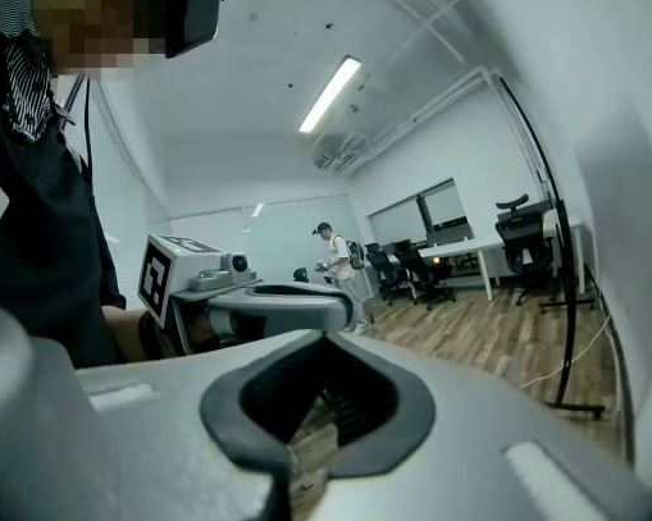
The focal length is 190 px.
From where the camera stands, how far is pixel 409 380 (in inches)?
2.65

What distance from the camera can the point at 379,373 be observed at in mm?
75

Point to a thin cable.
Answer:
(555, 373)

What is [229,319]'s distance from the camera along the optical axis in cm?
14.9

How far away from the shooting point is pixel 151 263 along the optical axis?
0.477ft

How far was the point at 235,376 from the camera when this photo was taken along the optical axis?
6.6 cm

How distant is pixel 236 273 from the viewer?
0.192m

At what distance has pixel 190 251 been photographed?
0.160 meters

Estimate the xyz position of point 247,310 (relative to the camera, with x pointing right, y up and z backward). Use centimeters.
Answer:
(-5.9, -3.9, -14.2)

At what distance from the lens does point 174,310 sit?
143 mm

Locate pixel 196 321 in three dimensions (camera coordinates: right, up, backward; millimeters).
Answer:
(-114, -57, -152)
